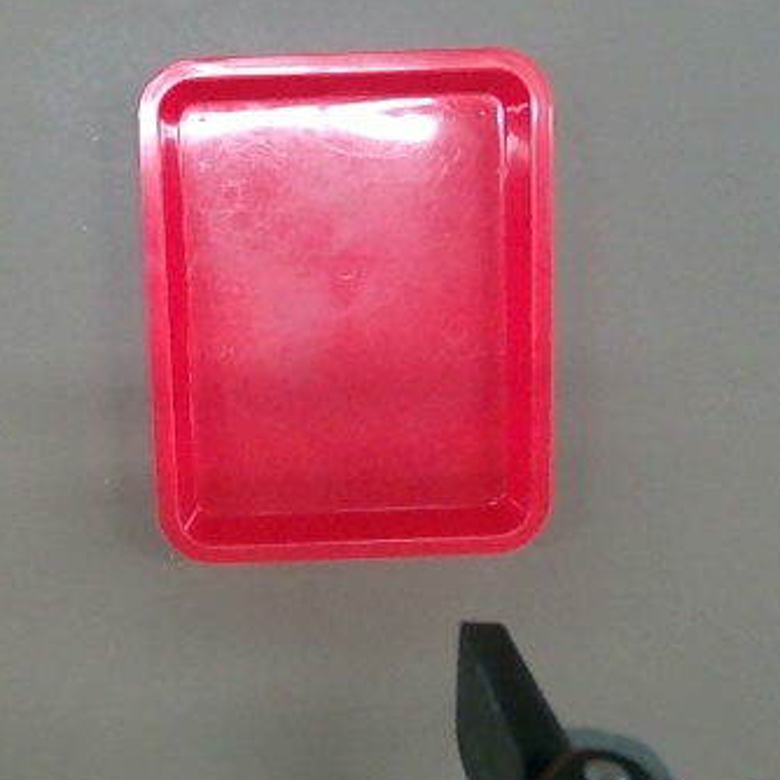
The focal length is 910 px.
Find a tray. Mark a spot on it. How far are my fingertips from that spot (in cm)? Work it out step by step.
Where the fingertips would meet: at (200, 641), depth ~ 16.4 cm
Tray: at (351, 204), depth ~ 60.9 cm
Forward = object depth - fingertip depth = 60.9 - 16.4 = 44.5 cm
Right of the fingertips ~ 7.2 cm
Down from the fingertips ~ -13.2 cm
Distance = sqrt(forward**2 + right**2 + down**2) = sqrt(44.5**2 + 7.2**2 + (-13.2)**2) = 47.0 cm
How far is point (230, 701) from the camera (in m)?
0.653
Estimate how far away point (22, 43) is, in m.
0.598
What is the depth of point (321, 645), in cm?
64.8
